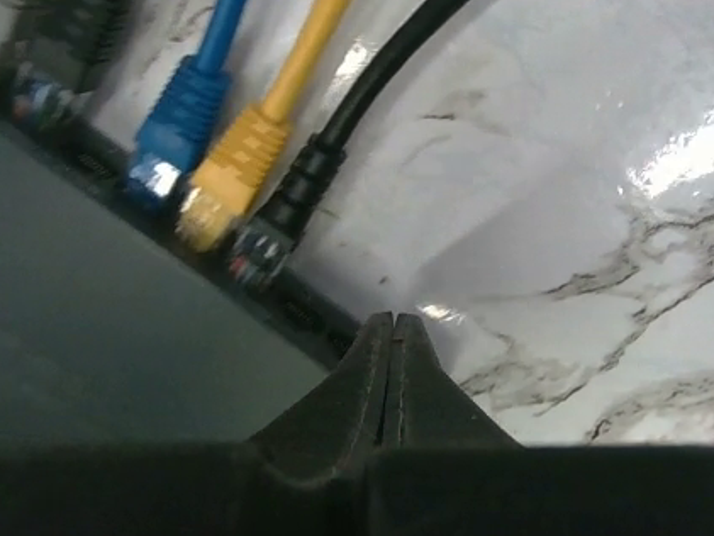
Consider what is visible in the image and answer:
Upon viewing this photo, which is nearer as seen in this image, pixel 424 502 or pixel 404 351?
pixel 424 502

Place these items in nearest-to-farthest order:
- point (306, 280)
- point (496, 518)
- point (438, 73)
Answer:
point (496, 518)
point (438, 73)
point (306, 280)

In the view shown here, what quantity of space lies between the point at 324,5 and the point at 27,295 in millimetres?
93

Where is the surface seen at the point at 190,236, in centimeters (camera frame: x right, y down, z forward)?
(-3.6, -0.7, 15.0)

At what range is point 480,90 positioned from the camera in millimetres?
141

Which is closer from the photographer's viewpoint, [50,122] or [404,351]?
[404,351]

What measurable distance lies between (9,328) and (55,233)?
0.029 metres

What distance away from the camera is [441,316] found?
0.536 feet

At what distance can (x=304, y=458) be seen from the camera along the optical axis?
0.075m

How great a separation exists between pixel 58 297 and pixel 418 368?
3.54 inches

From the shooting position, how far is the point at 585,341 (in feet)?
0.517

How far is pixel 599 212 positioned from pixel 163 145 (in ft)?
0.314

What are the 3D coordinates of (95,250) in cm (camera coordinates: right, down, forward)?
(-5.6, -0.4, 14.9)

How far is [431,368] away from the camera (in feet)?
0.359

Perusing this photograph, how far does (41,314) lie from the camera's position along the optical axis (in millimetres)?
158

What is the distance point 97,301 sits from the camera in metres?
0.154

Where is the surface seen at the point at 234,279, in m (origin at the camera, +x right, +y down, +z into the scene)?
(-0.027, 0.002, 0.151)

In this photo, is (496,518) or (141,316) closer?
(496,518)

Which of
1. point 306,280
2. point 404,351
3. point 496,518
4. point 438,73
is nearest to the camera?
point 496,518

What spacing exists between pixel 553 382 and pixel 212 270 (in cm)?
8.6

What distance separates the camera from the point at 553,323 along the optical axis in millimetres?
157

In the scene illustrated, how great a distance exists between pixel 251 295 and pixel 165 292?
0.018m

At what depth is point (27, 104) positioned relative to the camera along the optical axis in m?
0.148
